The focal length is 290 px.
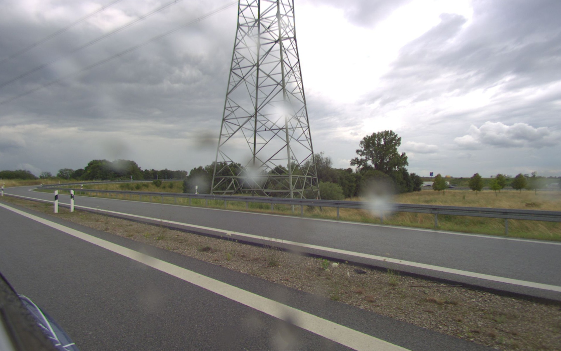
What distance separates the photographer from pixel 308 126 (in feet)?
122

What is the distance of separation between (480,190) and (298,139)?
60577 mm

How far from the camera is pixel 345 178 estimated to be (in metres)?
79.2

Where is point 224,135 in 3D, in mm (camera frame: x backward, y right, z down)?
(-33008, -5837, -4270)

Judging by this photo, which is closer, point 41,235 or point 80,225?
point 41,235

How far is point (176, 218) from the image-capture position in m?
11.8

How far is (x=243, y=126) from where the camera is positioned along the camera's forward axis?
32110 millimetres

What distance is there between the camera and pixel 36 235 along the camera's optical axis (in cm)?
801

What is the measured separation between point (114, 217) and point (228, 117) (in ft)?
73.9

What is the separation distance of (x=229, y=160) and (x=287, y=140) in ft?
22.9

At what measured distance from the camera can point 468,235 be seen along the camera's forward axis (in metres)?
8.98

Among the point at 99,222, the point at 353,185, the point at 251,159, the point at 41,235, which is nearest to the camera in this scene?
the point at 41,235

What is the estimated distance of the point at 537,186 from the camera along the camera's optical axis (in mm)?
72632

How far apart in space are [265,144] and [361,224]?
1180 inches

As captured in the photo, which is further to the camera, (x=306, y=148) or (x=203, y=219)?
(x=306, y=148)

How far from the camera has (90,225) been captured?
10278 millimetres

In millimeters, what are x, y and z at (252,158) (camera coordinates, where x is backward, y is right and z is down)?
(-40302, -3342, -2080)

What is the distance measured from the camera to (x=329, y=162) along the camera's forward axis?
2398 inches

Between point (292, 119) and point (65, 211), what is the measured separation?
27786 mm

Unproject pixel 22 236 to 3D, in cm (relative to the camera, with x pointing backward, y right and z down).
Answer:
(-785, -684, 163)

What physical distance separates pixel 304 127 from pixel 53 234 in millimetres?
31971

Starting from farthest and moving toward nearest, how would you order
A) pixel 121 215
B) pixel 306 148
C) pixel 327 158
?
1. pixel 327 158
2. pixel 306 148
3. pixel 121 215

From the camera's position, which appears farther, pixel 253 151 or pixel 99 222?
pixel 253 151
